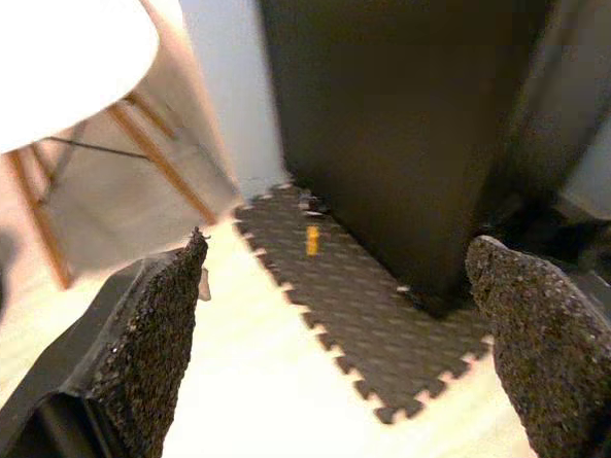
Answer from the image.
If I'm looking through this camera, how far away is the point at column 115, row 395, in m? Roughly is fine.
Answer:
0.06
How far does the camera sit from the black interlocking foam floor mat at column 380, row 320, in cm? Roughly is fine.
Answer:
81
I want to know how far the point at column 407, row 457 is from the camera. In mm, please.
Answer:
689
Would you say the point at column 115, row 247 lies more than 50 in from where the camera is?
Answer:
No.
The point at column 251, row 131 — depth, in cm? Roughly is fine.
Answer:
88
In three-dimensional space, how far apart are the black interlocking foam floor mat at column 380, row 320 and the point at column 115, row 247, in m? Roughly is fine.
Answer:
0.66
